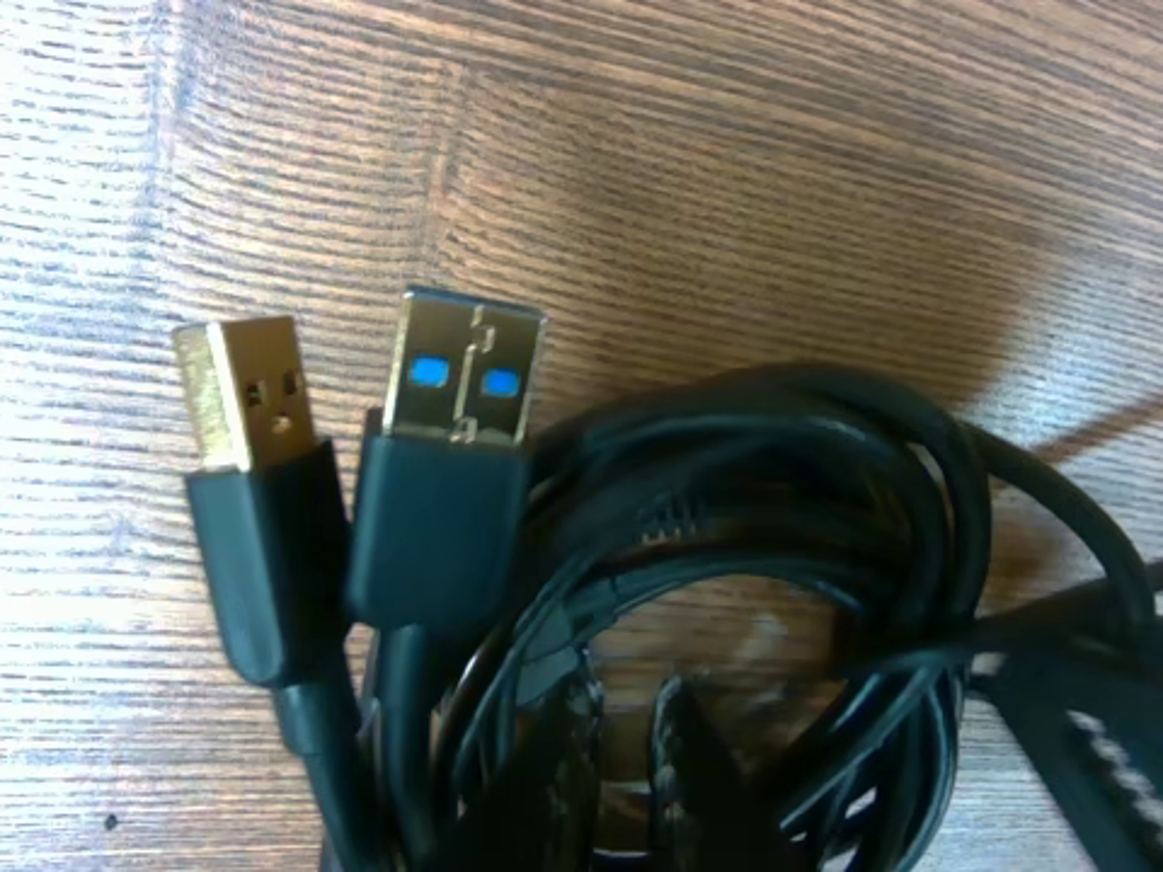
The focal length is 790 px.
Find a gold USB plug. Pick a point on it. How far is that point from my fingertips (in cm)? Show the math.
Where the fingertips would meet: pixel (626, 716), depth ~ 9.5 cm
Gold USB plug: pixel (258, 398), depth ~ 7.2 cm
Forward = object depth - fingertip depth = 7.2 - 9.5 = -2.3 cm
Right of the fingertips ~ -3.4 cm
Down from the fingertips ~ -3.7 cm
Total distance = sqrt(forward**2 + right**2 + down**2) = sqrt((-2.3)**2 + (-3.4)**2 + (-3.7)**2) = 5.5 cm
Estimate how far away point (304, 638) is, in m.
0.076
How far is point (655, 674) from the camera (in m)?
0.149
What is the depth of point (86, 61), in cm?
10.1
